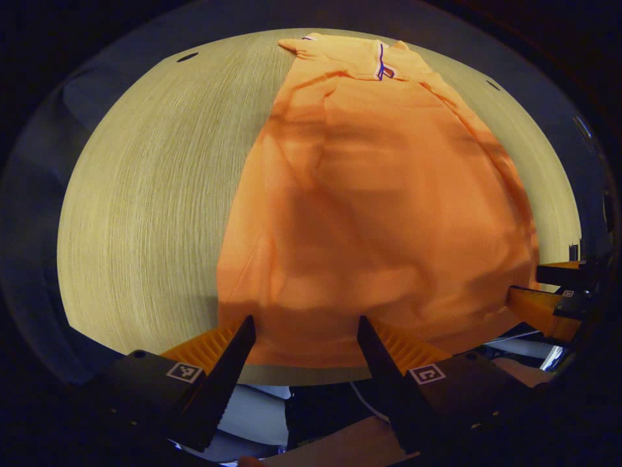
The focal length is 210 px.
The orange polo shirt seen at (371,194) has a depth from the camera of 6.3 inches.
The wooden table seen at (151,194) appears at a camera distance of 6.3 inches.
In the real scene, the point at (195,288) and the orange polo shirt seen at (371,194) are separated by 6.7 inches, point to point.
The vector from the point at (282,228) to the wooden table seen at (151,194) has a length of 5.8 inches.
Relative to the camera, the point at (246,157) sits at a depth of 6.7 inches.
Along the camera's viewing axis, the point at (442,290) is 5.9 inches out.
